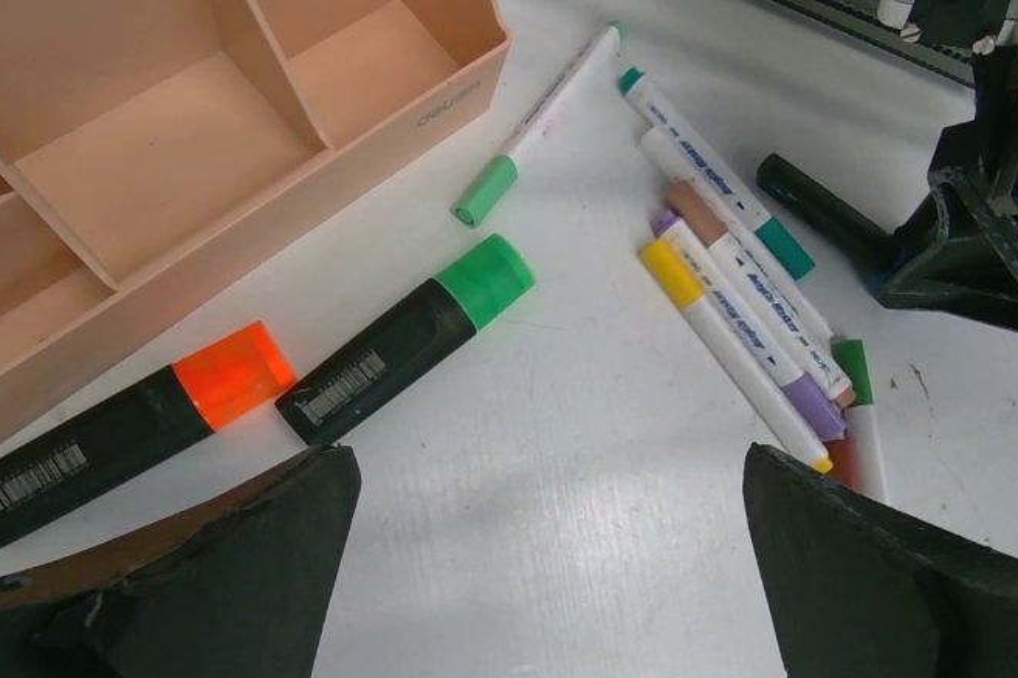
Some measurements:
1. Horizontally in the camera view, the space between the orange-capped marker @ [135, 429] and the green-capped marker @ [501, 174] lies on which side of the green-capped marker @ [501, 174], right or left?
Left
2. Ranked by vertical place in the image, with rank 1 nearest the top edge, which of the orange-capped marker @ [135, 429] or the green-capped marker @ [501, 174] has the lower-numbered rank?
The green-capped marker
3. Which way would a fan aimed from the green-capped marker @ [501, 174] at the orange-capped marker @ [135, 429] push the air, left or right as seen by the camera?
Left
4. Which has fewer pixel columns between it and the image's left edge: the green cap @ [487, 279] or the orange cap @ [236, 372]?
The orange cap
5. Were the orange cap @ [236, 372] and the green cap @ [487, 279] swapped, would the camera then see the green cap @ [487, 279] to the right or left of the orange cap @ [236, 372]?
Left
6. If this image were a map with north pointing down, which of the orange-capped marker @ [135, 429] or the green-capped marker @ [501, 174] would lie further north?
The orange-capped marker
